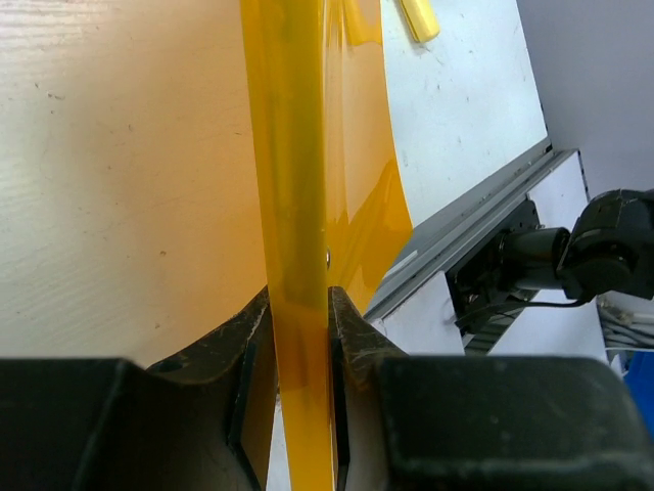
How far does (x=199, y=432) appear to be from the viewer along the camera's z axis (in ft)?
0.15

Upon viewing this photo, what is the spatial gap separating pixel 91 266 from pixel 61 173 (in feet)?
0.15

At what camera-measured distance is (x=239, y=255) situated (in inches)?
9.42

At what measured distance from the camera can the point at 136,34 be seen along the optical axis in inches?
8.15

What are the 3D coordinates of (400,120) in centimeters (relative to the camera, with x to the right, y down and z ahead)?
(6.9, -11.0, 34.1)

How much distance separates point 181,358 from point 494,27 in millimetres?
523

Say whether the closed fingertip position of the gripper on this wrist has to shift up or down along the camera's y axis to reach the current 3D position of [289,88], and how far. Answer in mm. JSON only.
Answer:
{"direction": "up", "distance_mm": 47}

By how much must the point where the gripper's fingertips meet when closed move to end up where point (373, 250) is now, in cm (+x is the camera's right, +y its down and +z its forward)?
(4.7, -1.6, 16.3)

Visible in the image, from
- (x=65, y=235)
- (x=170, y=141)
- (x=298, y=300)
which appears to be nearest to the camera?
(x=298, y=300)

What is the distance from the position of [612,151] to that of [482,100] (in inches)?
10.87

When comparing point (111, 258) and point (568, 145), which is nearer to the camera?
point (111, 258)

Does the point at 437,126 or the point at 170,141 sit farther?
the point at 437,126

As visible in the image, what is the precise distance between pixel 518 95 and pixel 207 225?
0.44 m

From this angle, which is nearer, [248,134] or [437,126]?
[248,134]

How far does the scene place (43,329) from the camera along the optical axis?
0.576 ft

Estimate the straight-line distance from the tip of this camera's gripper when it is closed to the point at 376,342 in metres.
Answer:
0.06

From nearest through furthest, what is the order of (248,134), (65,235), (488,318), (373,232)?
(65,235) → (248,134) → (373,232) → (488,318)

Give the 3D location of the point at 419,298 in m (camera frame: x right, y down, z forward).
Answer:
(0.085, 0.041, 0.341)

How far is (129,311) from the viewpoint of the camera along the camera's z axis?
199 millimetres

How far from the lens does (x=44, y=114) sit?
7.08 inches

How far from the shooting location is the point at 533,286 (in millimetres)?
405

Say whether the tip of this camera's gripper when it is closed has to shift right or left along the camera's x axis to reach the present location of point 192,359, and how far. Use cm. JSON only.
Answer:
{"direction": "left", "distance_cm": 2.0}

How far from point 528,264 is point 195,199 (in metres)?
0.33

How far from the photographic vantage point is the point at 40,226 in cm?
17.7

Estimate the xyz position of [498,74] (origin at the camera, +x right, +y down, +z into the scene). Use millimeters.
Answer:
(206, -201, 457)

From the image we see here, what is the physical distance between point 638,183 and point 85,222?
682 millimetres

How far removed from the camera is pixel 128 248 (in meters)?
0.20
